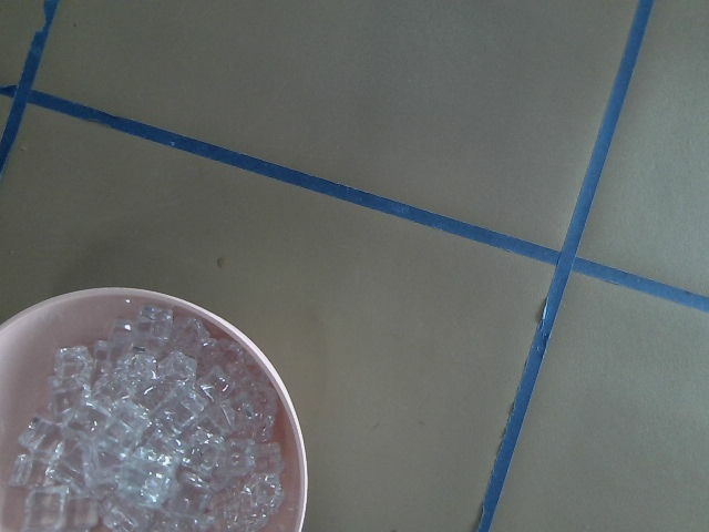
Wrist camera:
**How far does the spot at (367, 233) sit from the spot at (608, 463)? [inches]**
roughly 9.3 inches

**How far is the spot at (608, 463) from where the picture was taken? [inches]**
roughly 14.3 inches

**What distance separates the spot at (682, 234) from the camera? [inches]**
roughly 14.3 inches

**Distance from the spot at (270, 477) to the spot at (679, 388)? [inches]**
roughly 11.4 inches

**Would you say the spot at (367, 233) lies more than 20 inches from where the camera is?**
no

**What's the distance from my viewpoint to the spot at (270, 477)? [inches]**
roughly 12.6 inches

**Is the spot at (55, 483) less than 20 inches from the camera?**
yes

**Camera distance of the spot at (679, 388)? [inches]**
roughly 14.3 inches

